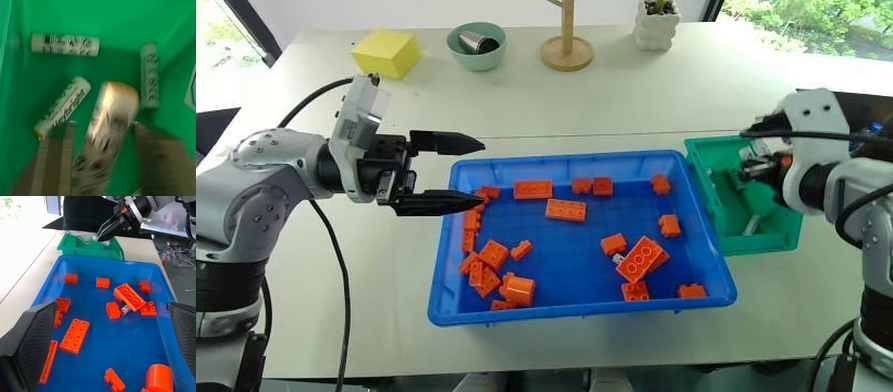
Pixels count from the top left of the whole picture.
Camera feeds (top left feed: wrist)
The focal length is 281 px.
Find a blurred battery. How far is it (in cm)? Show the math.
Position in the image: (103, 153)
Endpoints: (82, 145), (117, 157)
Apparent size = √((117 − 82)² + (157 − 145)²) = 37 px
True size ≈ 1.4 cm
Distance = focal length × true size ÷ apparent size = 281 × 1.4 ÷ 37 = 10.6 cm
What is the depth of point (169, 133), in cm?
8.4
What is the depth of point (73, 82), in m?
0.193
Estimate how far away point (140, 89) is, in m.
0.202
